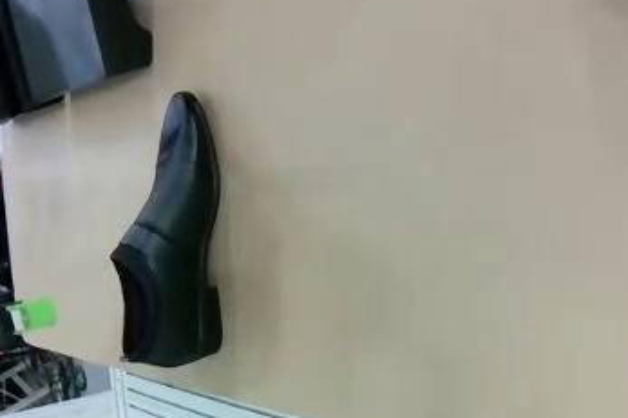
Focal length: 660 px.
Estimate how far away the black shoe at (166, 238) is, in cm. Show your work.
True size: about 25.3 cm
Endpoints: (165, 115), (168, 366)
Size in pixels = sqrt((168 - 165)^2 + (366 - 115)^2) = 251 px
Depth = focal length * true size / size in pixels = 660 * 25.3 / 251 = 66.5 cm
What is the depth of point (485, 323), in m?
0.452
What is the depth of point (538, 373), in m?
0.427
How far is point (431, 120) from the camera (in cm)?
45.6
